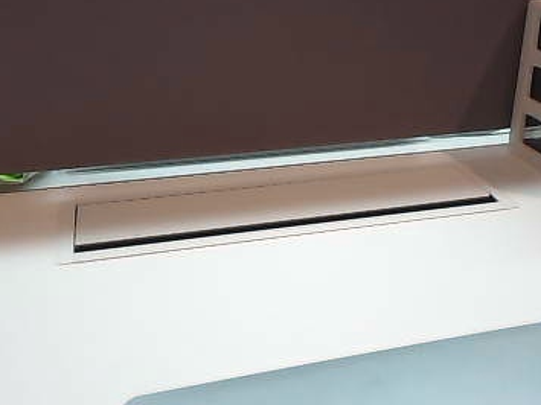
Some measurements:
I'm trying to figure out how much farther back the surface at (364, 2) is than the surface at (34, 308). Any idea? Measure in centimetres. 15.1 centimetres
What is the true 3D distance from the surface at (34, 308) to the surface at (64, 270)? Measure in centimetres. 5.1 centimetres
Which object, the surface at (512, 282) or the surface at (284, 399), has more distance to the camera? The surface at (512, 282)
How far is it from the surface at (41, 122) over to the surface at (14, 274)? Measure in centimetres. 15.9 centimetres
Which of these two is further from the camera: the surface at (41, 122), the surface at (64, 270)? The surface at (41, 122)
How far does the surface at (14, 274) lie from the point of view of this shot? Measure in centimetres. 52.6 centimetres
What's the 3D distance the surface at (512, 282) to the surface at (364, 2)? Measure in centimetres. 29.3 centimetres
